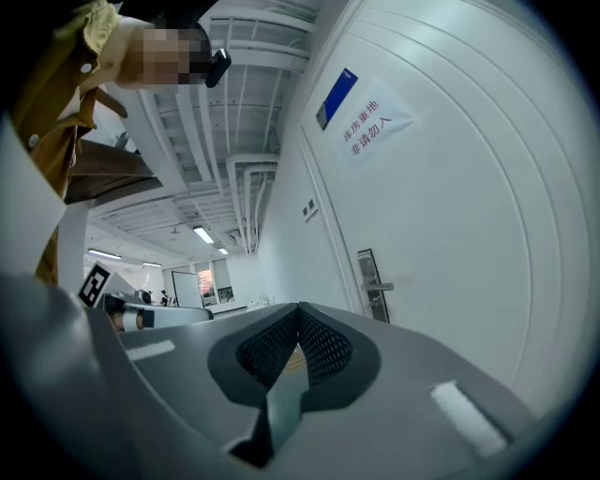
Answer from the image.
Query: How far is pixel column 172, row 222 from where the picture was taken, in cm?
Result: 203.0 cm.
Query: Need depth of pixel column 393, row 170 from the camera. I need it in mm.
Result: 355 mm.
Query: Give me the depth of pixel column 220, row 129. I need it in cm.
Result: 108.3 cm.
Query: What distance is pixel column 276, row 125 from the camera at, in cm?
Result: 120.7 cm.
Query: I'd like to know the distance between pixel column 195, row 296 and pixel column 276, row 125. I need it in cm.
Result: 273.5 cm.
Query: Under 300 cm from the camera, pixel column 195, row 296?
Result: Yes.
